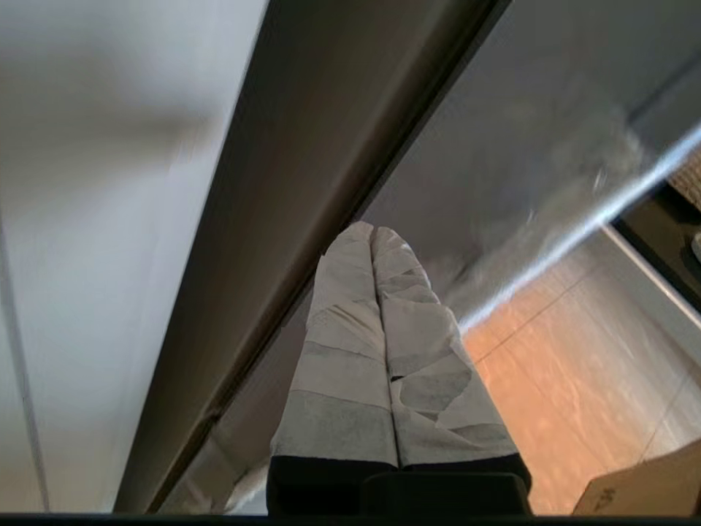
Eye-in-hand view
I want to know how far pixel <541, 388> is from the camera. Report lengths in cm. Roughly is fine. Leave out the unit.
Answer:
167
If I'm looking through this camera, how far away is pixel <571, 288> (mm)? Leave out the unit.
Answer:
2128
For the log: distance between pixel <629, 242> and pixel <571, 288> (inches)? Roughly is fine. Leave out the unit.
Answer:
58
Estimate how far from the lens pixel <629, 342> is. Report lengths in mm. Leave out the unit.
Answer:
2037
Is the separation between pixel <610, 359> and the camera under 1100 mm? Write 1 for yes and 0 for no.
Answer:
0
